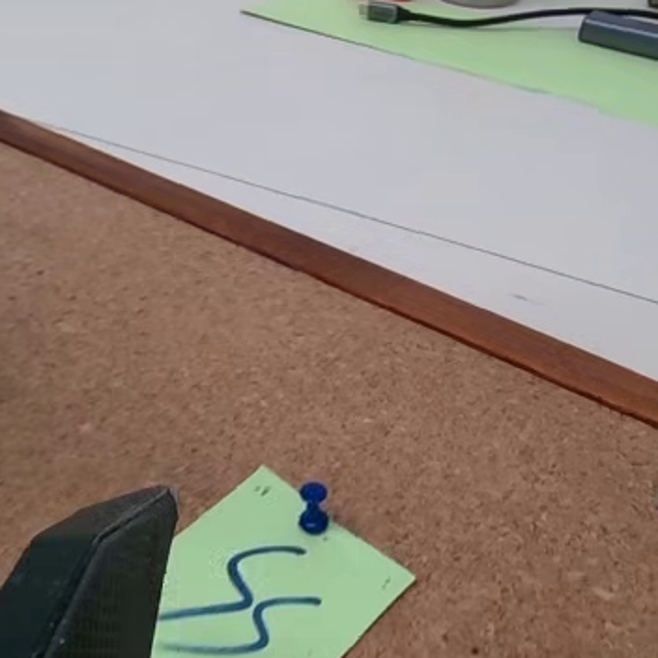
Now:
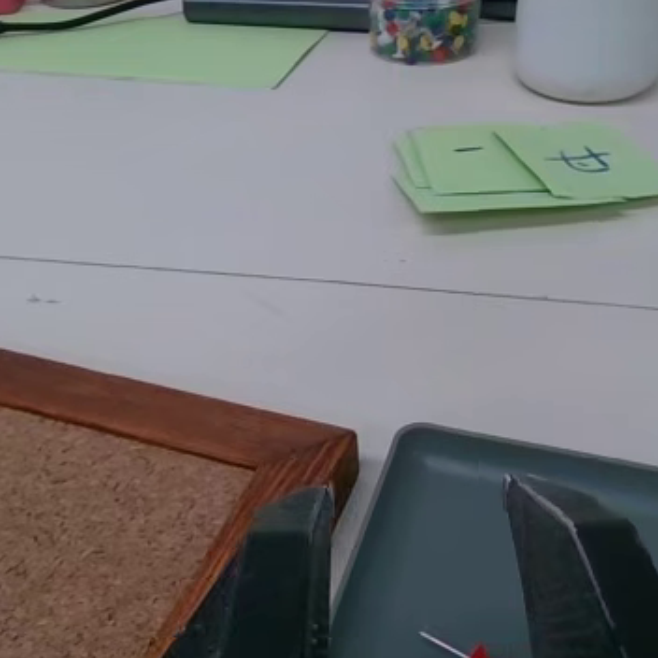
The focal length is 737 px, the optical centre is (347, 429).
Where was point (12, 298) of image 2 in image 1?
[508, 285]
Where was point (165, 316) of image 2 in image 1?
[653, 333]
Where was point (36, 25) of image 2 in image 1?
[437, 18]
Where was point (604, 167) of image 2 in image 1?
out of view
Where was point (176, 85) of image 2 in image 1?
[587, 106]
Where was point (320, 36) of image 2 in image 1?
out of view
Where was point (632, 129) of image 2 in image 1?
out of view
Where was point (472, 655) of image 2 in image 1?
out of view
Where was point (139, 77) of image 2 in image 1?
[549, 91]
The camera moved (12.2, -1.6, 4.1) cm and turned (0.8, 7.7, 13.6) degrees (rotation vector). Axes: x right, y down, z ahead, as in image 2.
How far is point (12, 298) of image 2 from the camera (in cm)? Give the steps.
Match in image 1: (508, 285)
Lens distortion: small
With the camera's turn undone = (508, 285) rotated by (-0.8, -7.7, -13.6) degrees = (371, 276)
Parallax in x = 371 - 12 = 359 px
Pixels from centre = 371 - 347 = 24 px
Depth = (focal length * move right - pixels from centre * move ahead) / parallax = (737 * 12.2 - 24 * 4.1) / 359 = (8991.4 - 98.4) / 359 = 8893 / 359 = 24.8 cm
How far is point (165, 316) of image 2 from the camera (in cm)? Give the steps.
Match in image 1: (653, 333)
Lens distortion: small
With the camera's turn undone = (653, 333) rotated by (-0.8, -7.7, -13.6) degrees = (515, 292)
Parallax in x = 515 - 165 = 350 px
Pixels from centre = 515 - 347 = 168 px
Depth = (focal length * move right - pixels from centre * move ahead) / parallax = (737 * 12.2 - 168 * 4.1) / 350 = (8991.4 - 688.8) / 350 = 8302.6 / 350 = 23.7 cm
